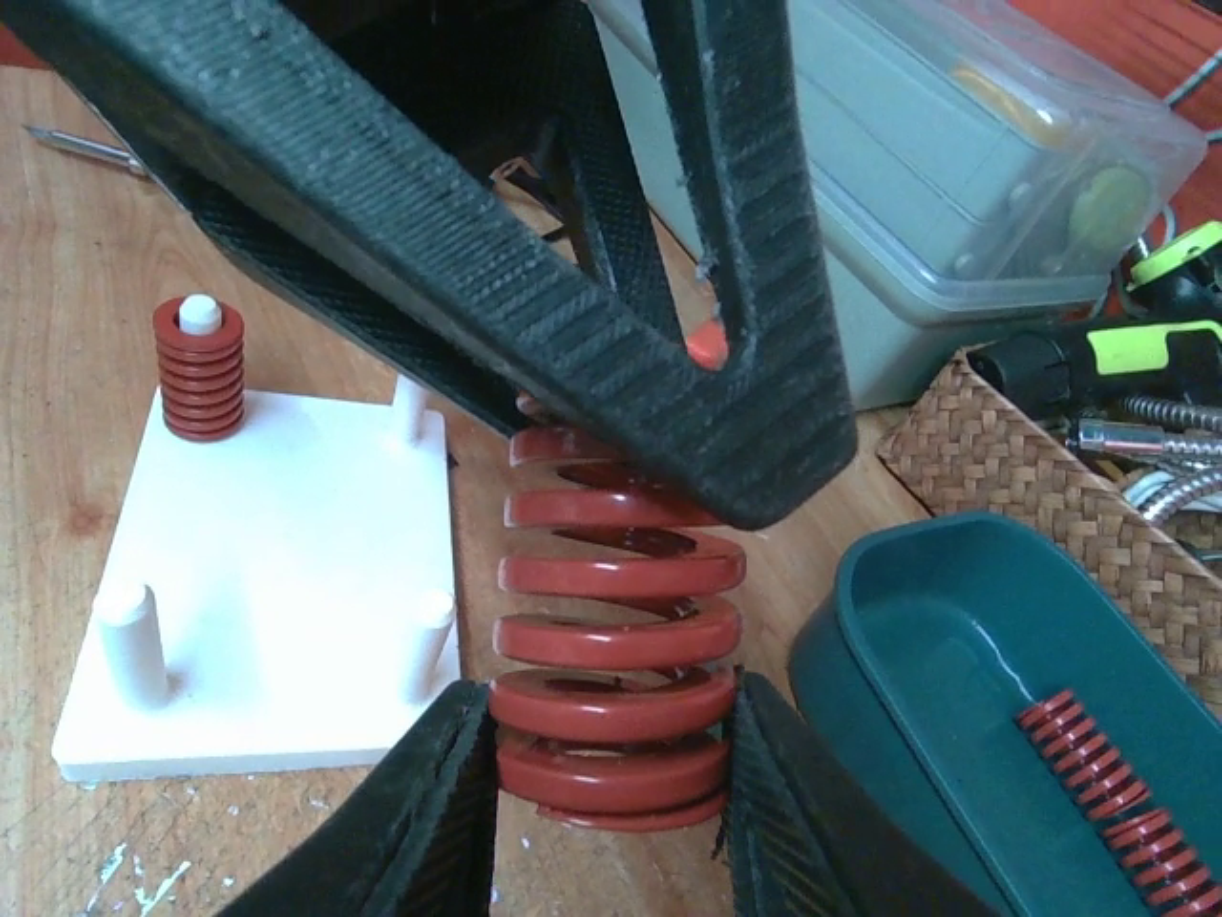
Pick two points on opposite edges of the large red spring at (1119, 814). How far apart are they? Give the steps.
Physical span ≈ 2.6 cm
Opposite edges: (1100, 828), (1149, 793)
Apparent span = √((1149 − 1100)² + (828 − 793)²) = 60 px
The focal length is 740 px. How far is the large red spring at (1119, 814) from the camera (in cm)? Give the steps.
Depth = focal length × physical span ÷ apparent span = 740 × 2.6 ÷ 60 = 32.1 cm
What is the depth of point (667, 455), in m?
0.066
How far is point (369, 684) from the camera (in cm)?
25.7
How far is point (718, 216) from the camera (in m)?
0.068
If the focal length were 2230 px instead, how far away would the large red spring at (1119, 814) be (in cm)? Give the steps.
Depth = focal length × physical span ÷ apparent span = 2230 × 2.6 ÷ 60 = 96.6 cm
